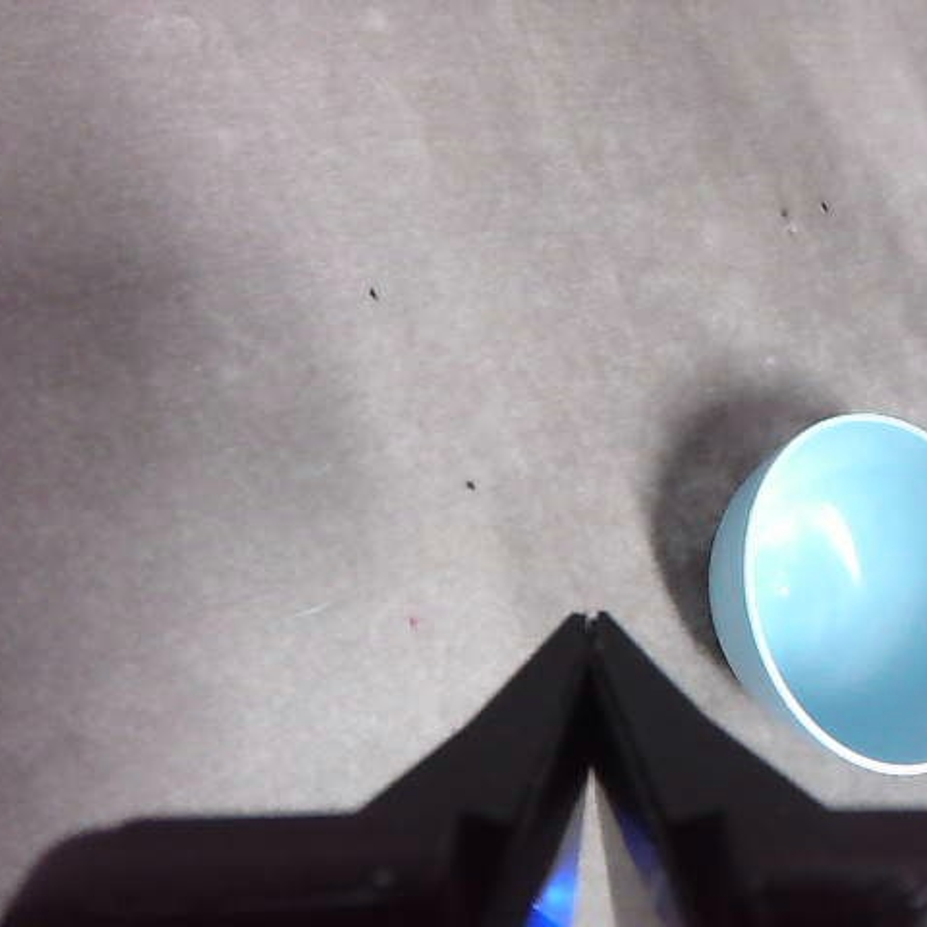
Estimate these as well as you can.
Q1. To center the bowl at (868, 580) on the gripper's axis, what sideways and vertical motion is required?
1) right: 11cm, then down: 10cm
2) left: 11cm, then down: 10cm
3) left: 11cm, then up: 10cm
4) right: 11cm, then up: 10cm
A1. 1

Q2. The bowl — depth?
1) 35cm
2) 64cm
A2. 1

